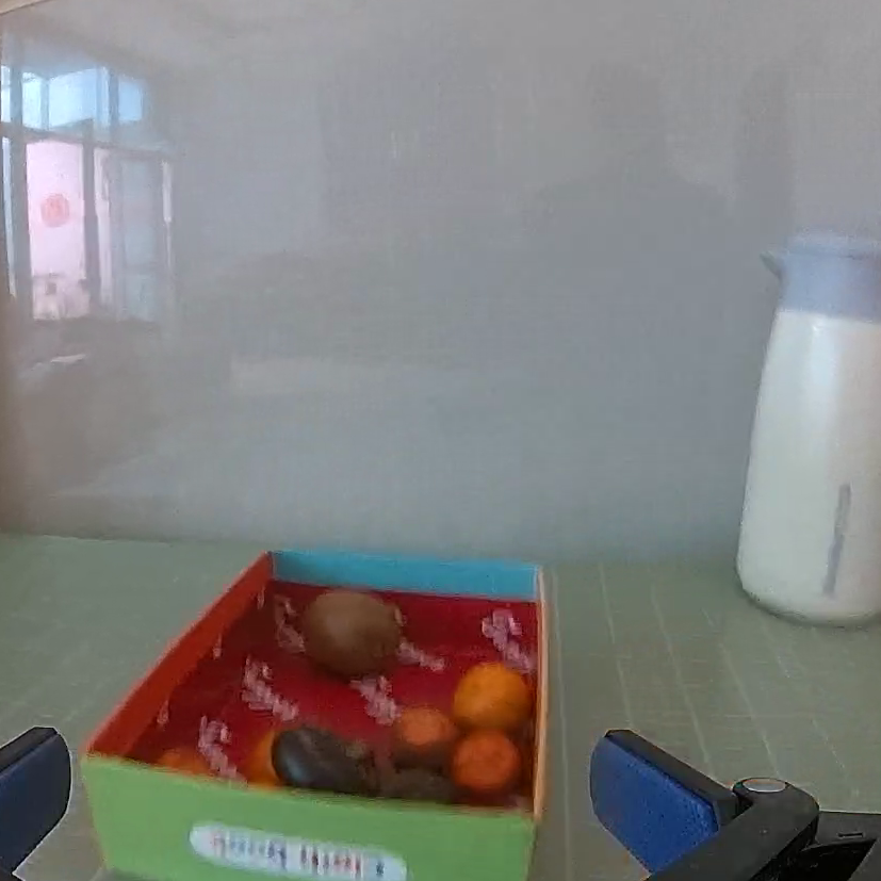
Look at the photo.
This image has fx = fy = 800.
* **gripper opening for the kiwi seen at [354, 633] (mm):** 55
* **the kiwi seen at [354, 633] camera depth (mm):** 427
* **distance the fruit box seen at [449, 868] to the dark fruit seen at [312, 757] (mm):** 63
